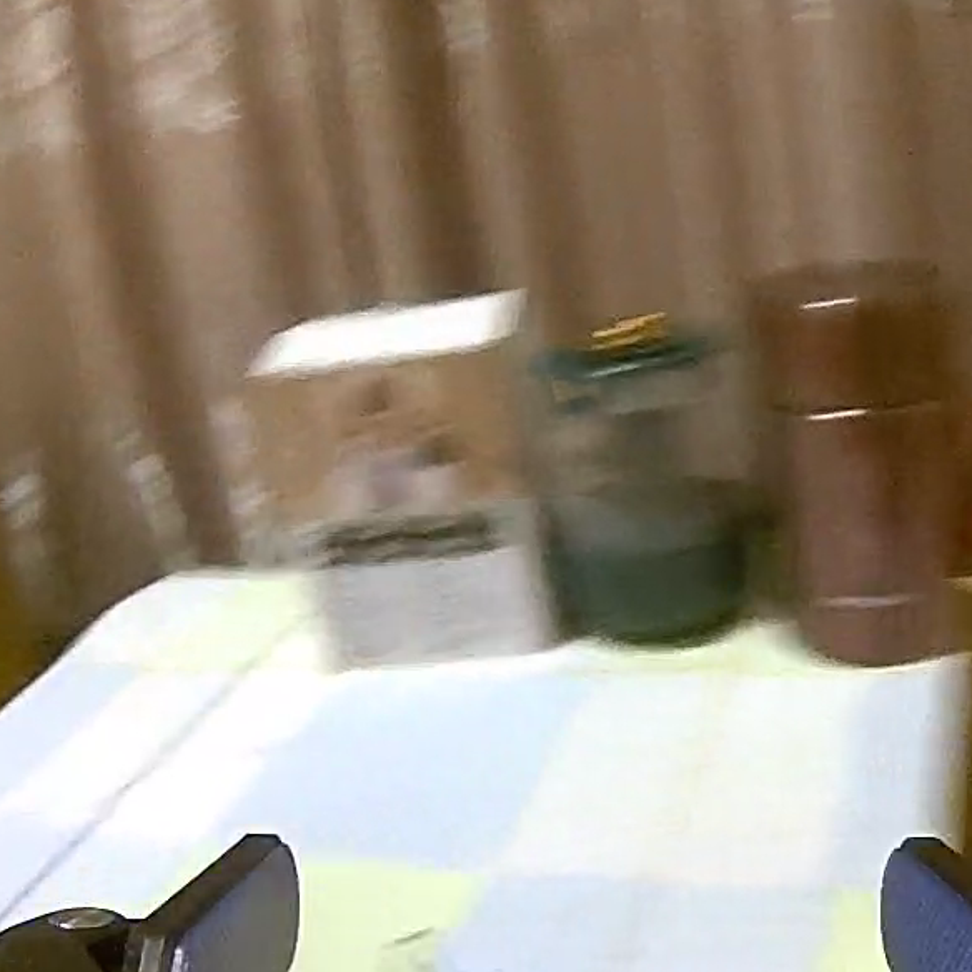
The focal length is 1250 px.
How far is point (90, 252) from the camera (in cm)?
166.3
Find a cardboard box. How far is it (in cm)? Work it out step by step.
Location: (386, 420)
Edges: (270, 496), (529, 471)
Apparent size = sqrt((529 - 270)**2 + (496 - 471)**2) = 260 px
Real size ~ 14.2 cm
Depth = focal length * real size / apparent size = 1250 * 14.2 / 260 = 68.3 cm
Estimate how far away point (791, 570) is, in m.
0.64
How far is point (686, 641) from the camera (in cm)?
68.1
